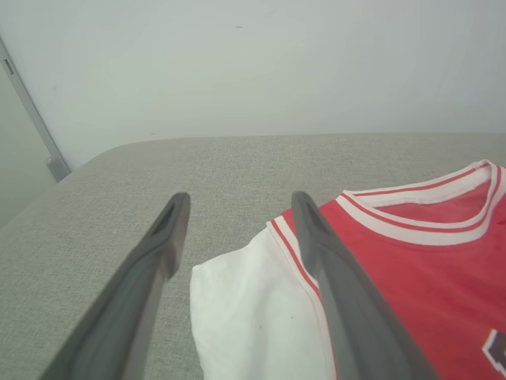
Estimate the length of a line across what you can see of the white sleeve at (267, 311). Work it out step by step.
Physical size ≈ 8.7 cm
Opposite edges: (193, 332), (311, 300)
Size in pixels = √((311 − 193)² + (332 − 300)²) = 122 px
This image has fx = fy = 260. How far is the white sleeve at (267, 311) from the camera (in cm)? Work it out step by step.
Depth = focal length × physical size ÷ size in pixels = 260 × 8.7 ÷ 122 = 18.5 cm
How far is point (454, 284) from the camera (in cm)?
17.5
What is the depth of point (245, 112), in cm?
63.1
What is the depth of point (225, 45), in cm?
55.5
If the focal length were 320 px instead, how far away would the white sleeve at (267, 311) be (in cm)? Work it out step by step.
Depth = focal length × physical size ÷ size in pixels = 320 × 8.7 ÷ 122 = 22.8 cm
